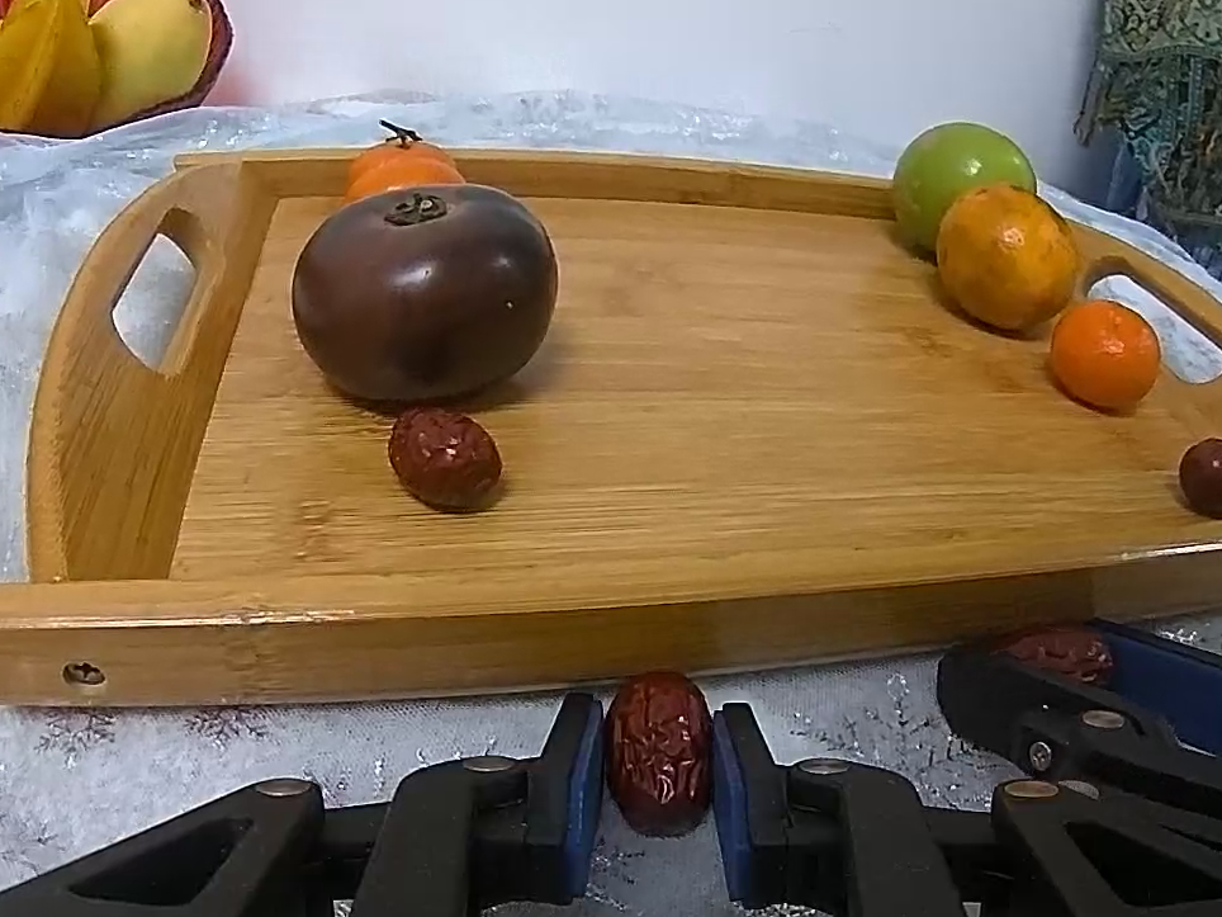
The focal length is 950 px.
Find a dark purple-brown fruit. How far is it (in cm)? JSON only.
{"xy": [425, 293], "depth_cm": 20.0}
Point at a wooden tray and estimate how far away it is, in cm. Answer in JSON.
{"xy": [763, 454], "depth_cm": 23.0}
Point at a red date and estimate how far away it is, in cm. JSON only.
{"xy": [657, 723], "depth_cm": 14.8}
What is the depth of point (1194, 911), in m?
0.06
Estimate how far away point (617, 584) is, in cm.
15.9
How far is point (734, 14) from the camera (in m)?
0.66
